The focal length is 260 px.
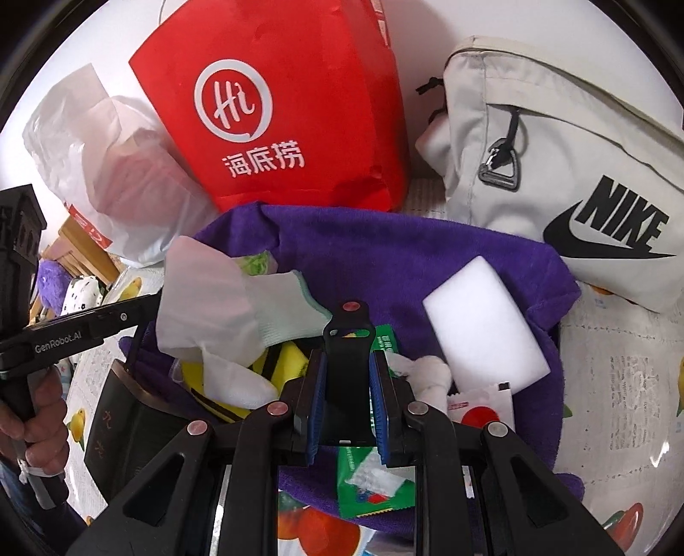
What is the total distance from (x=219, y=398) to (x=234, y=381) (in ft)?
0.06

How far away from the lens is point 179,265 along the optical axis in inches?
5.54

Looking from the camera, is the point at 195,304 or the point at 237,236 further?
the point at 237,236

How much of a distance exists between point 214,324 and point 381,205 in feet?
0.55

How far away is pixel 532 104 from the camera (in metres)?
0.11

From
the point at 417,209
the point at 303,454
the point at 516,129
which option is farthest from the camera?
the point at 417,209

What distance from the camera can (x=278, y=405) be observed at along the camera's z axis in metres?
0.08

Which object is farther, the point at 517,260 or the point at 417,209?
the point at 417,209

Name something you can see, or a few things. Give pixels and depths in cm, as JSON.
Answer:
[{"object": "purple towel", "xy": [385, 257], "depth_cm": 22.3}]

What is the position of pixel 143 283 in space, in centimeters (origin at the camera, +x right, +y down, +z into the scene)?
(-31.3, -1.1, 31.5)

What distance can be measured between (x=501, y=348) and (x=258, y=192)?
259 millimetres

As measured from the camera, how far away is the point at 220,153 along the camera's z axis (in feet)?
0.71

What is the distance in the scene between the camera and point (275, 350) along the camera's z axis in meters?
0.17

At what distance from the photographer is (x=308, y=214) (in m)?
0.24

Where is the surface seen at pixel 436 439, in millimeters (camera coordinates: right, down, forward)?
(25, 42, 62)

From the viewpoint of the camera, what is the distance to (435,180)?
0.919ft

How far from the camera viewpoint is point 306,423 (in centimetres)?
7.3

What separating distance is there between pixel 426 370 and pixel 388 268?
10.0 centimetres
